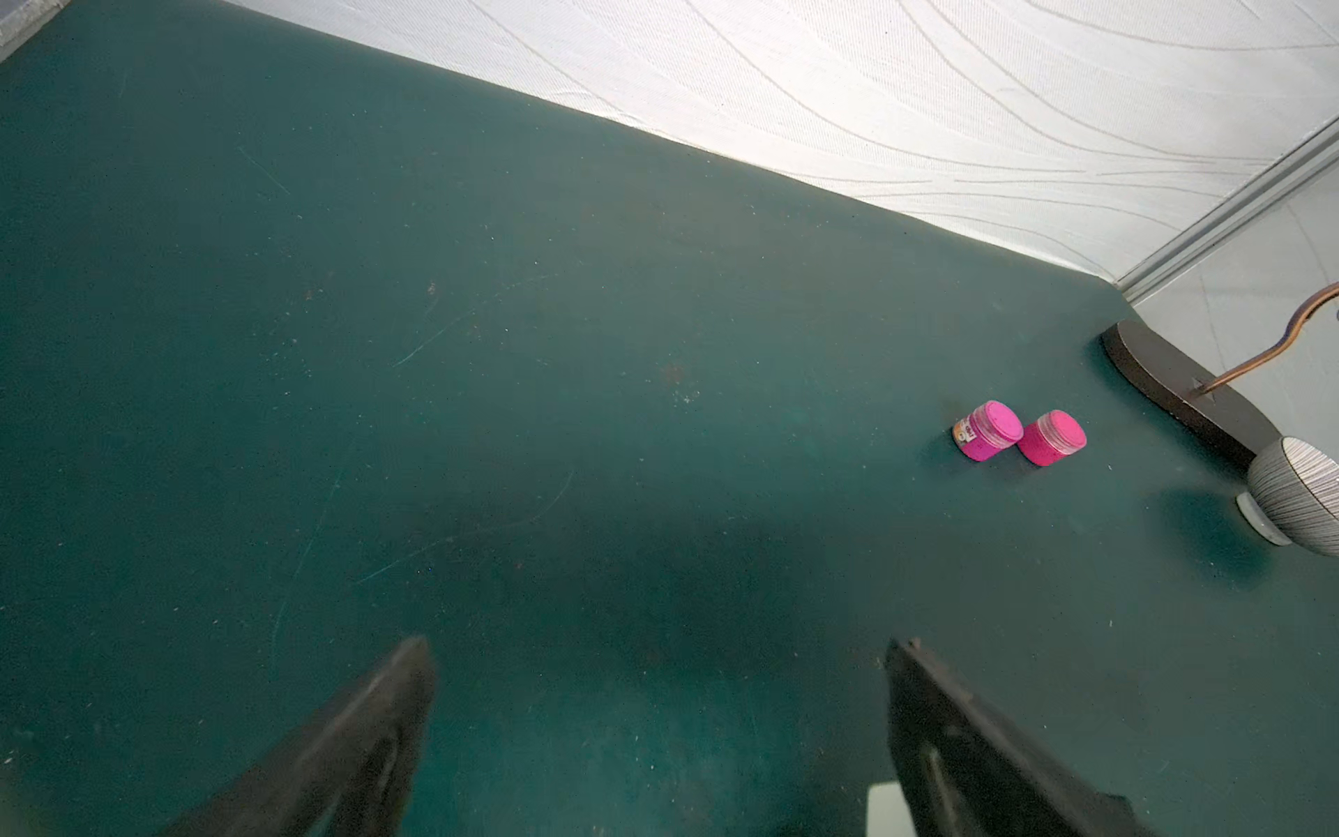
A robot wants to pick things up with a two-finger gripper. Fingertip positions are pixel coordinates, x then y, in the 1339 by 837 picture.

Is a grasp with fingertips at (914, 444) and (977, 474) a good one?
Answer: No

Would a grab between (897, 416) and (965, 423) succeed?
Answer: No

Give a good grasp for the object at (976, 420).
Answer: [[951, 409], [1001, 469]]

